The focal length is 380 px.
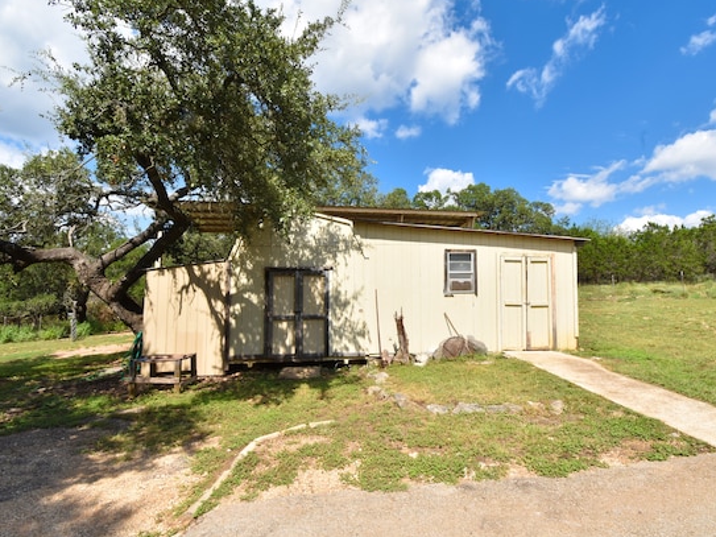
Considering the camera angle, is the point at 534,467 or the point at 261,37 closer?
the point at 534,467

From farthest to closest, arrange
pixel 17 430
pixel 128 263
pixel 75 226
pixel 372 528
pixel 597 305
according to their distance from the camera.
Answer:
pixel 128 263 → pixel 597 305 → pixel 75 226 → pixel 17 430 → pixel 372 528

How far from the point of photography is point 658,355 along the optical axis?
7.50 meters

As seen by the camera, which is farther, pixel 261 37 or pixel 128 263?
pixel 128 263

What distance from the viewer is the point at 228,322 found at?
24.9 feet

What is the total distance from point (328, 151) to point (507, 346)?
5585mm

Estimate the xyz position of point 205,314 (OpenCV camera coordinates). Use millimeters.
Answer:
(-3001, 914, 7650)

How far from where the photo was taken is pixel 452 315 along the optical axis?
8293mm

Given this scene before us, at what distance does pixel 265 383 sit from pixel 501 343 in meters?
5.03

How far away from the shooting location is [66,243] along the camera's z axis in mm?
9912

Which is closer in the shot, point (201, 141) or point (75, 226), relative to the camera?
point (201, 141)

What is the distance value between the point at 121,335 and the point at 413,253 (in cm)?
1498

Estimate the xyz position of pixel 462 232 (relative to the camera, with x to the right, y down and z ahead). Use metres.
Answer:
(2.32, -0.79, 8.46)

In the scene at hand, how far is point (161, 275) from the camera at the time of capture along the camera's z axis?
308 inches

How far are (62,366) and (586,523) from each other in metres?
11.6

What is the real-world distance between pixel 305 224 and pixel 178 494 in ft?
17.7

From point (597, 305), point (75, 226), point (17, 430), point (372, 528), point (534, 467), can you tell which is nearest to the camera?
point (372, 528)

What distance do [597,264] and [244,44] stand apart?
28.9 m

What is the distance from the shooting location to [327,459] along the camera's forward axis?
3612 mm

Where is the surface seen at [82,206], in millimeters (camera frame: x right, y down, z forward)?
(-5206, -1169, 7455)

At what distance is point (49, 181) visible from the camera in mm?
6497

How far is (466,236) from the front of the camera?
334 inches

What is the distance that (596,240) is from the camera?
90.0 ft
